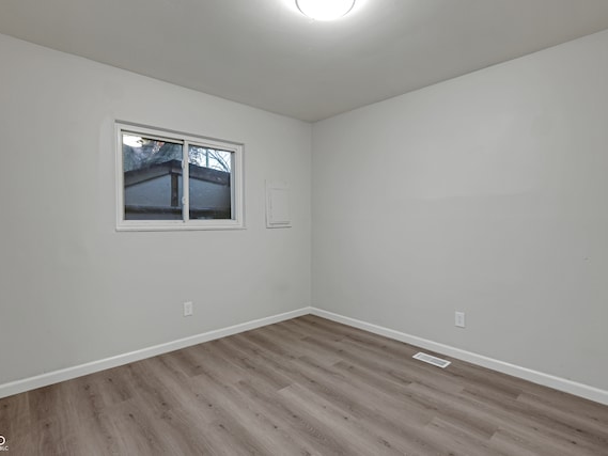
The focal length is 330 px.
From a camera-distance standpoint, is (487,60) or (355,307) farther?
(355,307)

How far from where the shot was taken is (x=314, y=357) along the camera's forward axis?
2.96 meters

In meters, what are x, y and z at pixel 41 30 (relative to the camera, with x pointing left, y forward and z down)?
(1.75, 2.27, -1.32)

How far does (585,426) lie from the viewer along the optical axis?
6.21 feet

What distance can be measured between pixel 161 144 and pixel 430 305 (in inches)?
117

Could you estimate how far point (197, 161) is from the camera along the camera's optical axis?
3416mm

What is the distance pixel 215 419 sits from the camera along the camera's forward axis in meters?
2.06

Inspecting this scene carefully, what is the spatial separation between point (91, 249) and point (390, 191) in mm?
2746

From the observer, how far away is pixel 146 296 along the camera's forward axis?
299 cm

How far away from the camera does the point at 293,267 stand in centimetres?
415

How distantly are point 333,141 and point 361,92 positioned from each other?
86 cm

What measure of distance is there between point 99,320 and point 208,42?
2.32 meters

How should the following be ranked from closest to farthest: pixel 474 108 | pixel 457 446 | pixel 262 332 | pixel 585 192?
pixel 457 446 → pixel 585 192 → pixel 474 108 → pixel 262 332

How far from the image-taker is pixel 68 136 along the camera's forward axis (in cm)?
259

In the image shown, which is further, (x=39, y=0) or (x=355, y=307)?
(x=355, y=307)

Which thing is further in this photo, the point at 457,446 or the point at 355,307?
the point at 355,307

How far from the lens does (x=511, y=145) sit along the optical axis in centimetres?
253

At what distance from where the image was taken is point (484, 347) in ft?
8.86

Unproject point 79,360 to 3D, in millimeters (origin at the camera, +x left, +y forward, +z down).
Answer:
(1747, 2645, 1034)

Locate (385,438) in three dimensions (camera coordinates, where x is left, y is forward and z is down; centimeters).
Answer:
(-46, 184, 119)

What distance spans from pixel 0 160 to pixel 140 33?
1.30 m

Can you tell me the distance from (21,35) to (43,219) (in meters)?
1.27

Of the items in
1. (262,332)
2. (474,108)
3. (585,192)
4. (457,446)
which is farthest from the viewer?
(262,332)
